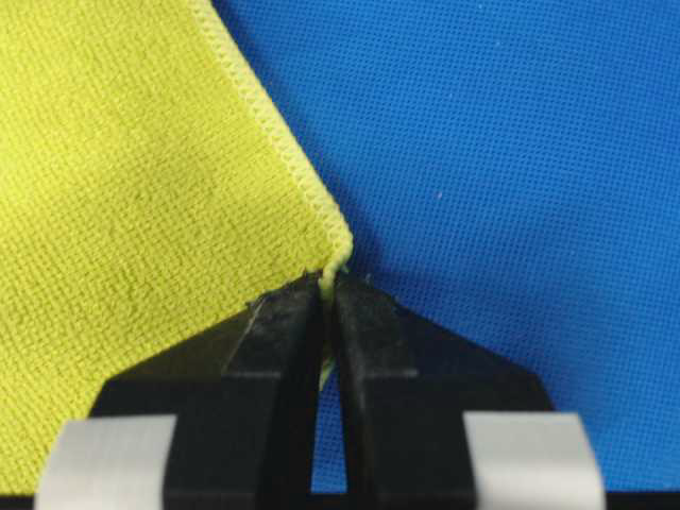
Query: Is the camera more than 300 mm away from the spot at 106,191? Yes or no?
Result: No.
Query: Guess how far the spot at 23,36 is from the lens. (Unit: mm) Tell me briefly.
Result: Looks like 169 mm.
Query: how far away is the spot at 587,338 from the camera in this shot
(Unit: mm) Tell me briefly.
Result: The depth is 149 mm.
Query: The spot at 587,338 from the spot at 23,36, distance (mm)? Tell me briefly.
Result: About 150 mm, straight-line.
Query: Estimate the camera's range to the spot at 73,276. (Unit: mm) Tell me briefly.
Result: 163 mm.
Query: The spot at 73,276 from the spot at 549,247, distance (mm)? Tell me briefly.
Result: Around 109 mm.
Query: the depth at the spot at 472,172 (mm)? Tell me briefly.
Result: Depth: 153 mm.
